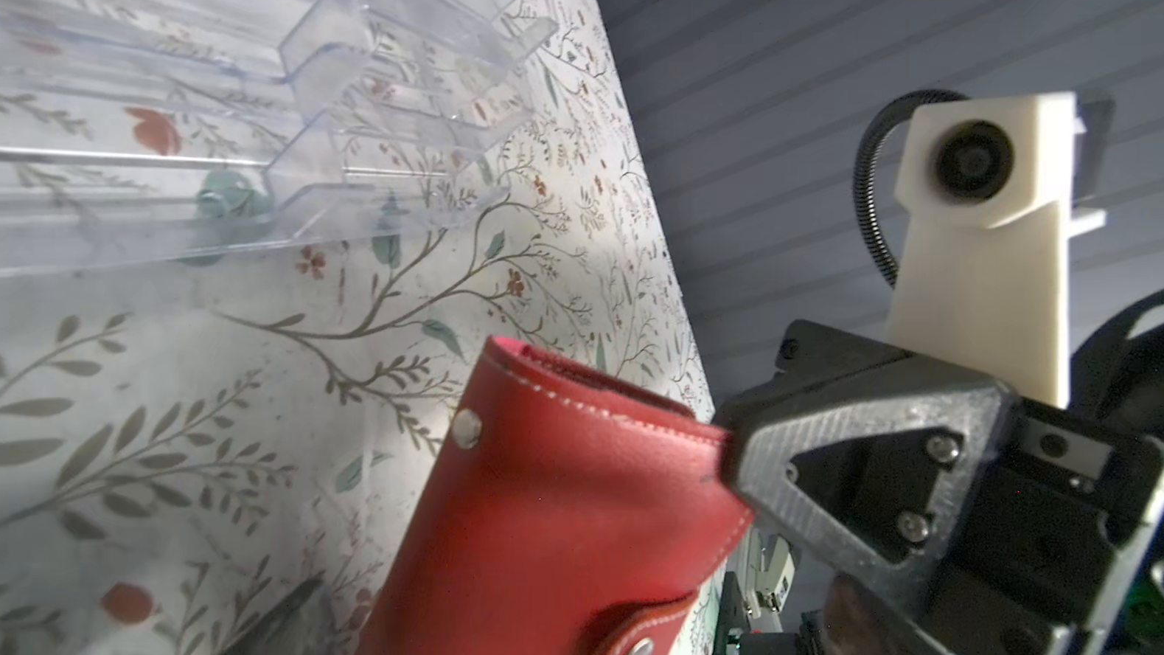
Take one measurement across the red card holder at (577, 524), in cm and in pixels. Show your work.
Real size ~ 6.4 cm
Opposite edges: (403, 541), (668, 653)
Size in pixels = sqrt((668 - 403)**2 + (653 - 541)**2) = 288 px
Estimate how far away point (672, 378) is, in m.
0.514
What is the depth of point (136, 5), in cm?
13.0
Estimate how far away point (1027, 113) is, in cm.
12.1
